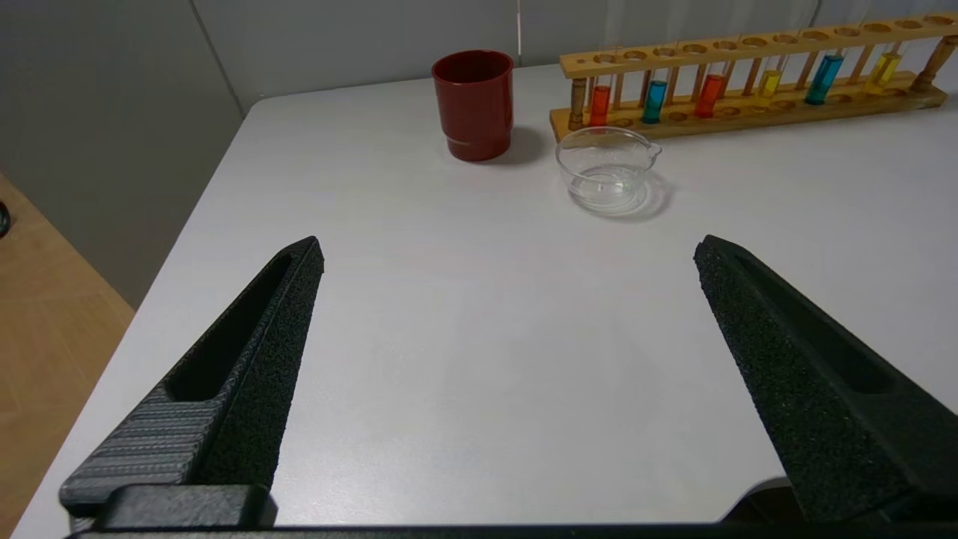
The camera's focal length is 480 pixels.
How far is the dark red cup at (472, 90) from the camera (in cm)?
50.2
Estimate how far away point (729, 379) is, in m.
0.31
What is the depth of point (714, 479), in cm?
26.5
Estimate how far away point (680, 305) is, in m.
0.35
